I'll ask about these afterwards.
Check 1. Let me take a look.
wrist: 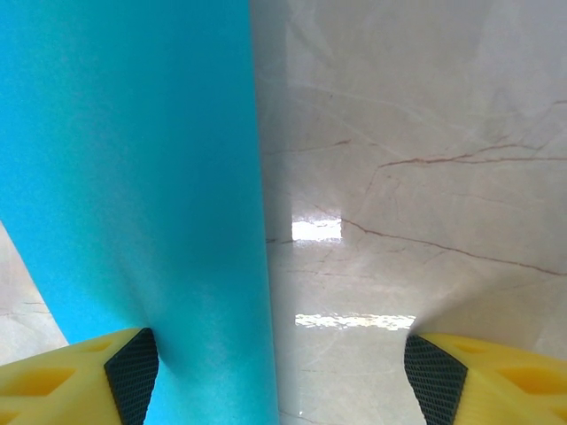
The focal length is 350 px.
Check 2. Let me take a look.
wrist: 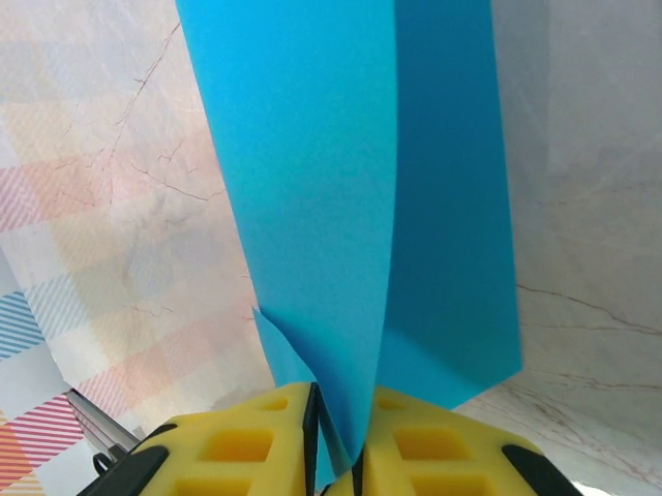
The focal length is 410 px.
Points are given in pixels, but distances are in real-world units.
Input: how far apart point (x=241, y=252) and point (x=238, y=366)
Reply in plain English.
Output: It's about 64 mm.
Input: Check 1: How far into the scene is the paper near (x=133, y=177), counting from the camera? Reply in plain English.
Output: I'd estimate 76 mm.
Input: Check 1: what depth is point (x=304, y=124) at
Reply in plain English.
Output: Its depth is about 65 mm.
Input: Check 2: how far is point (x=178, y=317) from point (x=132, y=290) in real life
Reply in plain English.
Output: The distance is about 53 mm.
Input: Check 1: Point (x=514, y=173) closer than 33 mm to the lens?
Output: no
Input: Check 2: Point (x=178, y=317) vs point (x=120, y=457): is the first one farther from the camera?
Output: no
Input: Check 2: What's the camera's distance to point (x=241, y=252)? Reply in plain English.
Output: It's about 149 mm away.
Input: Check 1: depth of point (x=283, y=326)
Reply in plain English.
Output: Approximately 96 mm.
